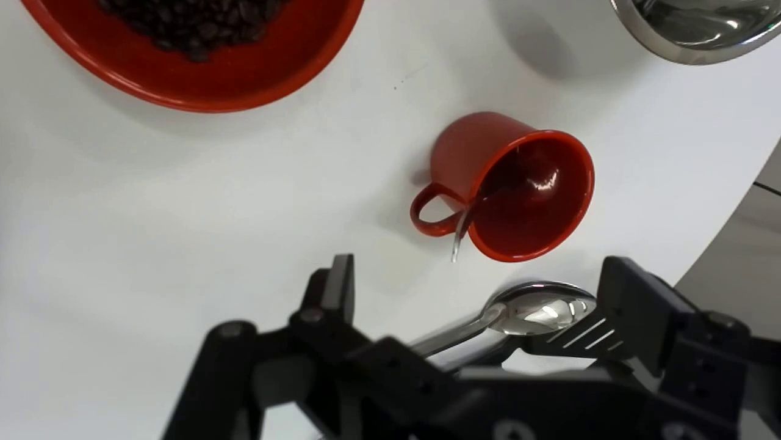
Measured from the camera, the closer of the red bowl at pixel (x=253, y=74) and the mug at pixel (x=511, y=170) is the red bowl.
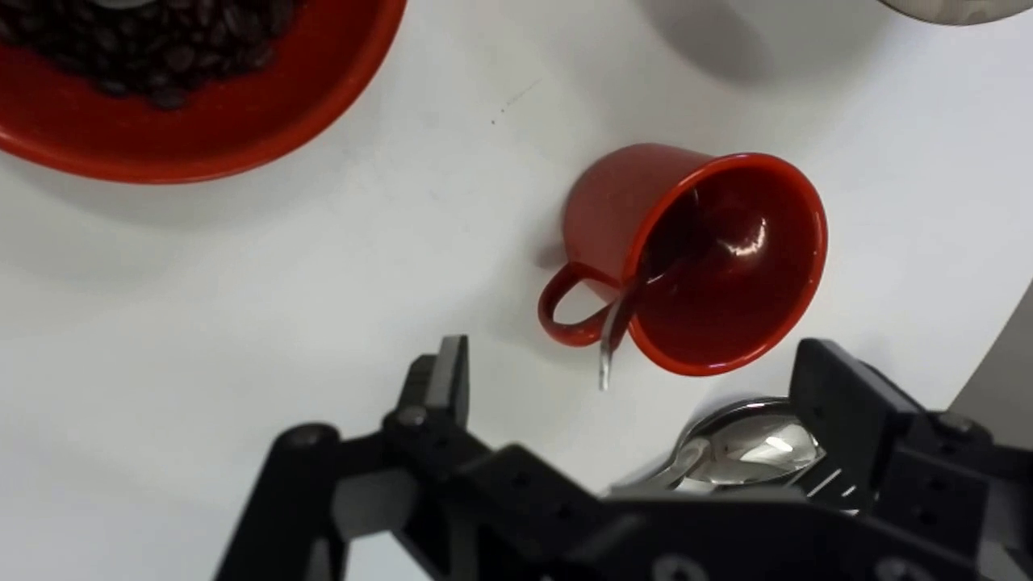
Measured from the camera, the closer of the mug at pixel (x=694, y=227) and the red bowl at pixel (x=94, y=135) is the red bowl.
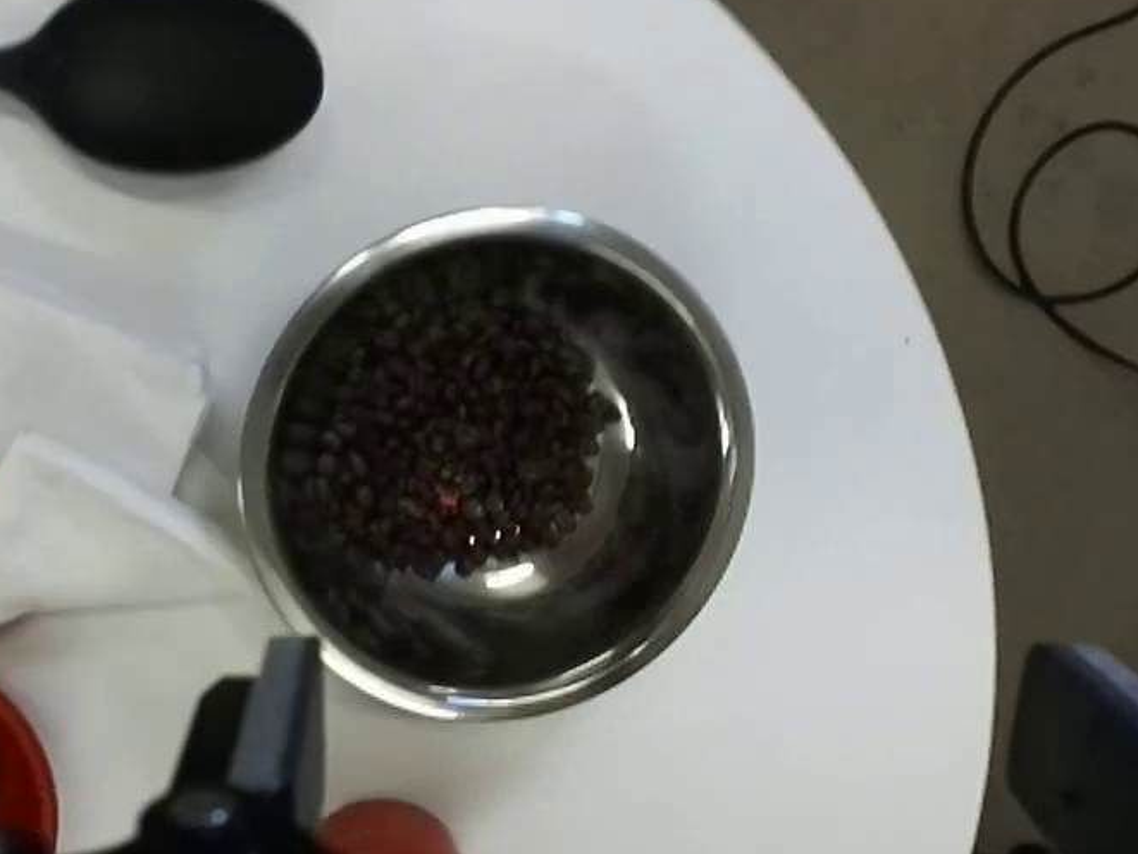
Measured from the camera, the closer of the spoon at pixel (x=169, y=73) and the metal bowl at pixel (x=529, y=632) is the spoon.
